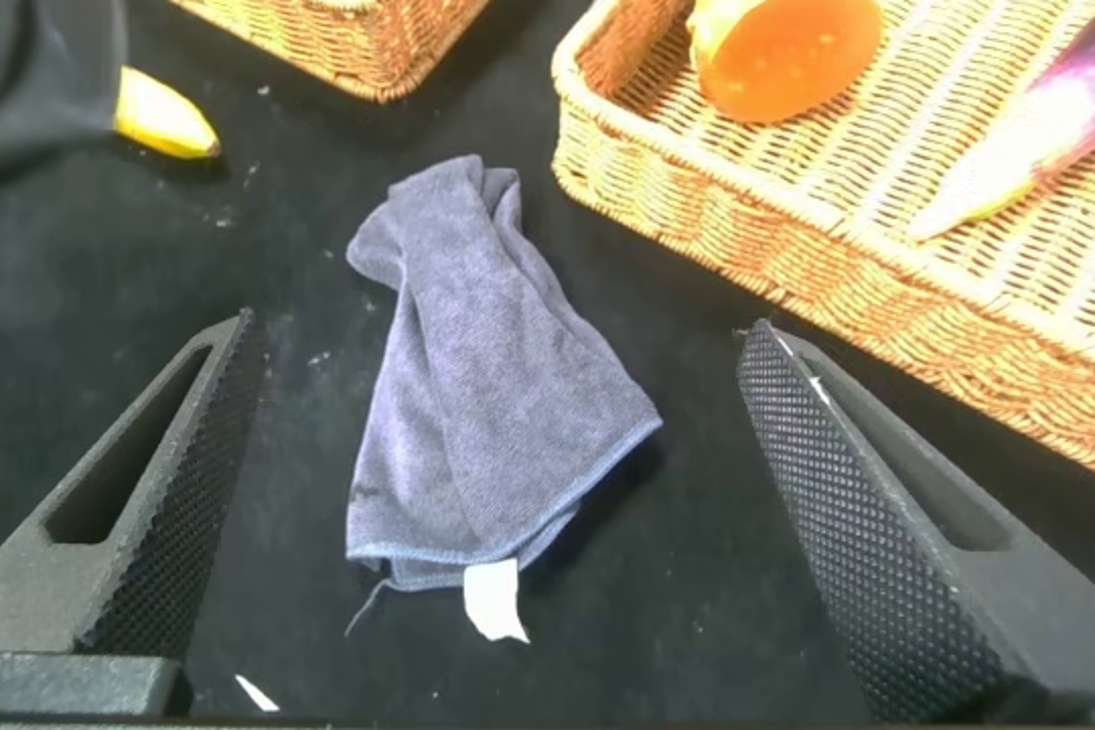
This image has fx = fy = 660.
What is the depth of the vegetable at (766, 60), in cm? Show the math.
Physical size ≈ 7.6 cm
Edge pixels: (692, 60), (868, 60)
Size in the image = 868 − 692 = 176 px
Distance from the camera = focal length × physical size ÷ size in the image = 660 × 7.6 ÷ 176 = 28.5 cm
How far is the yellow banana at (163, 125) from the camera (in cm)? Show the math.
Physical size ≈ 3.3 cm
Edge pixels: (154, 147), (178, 93)
Size in the image = √((178 − 154)² + (147 − 93)²) = 59 px
Distance from the camera = focal length × physical size ÷ size in the image = 660 × 3.3 ÷ 59 = 36.9 cm
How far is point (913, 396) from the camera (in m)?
0.28
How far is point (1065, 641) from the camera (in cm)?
6.8
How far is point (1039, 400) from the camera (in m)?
0.24
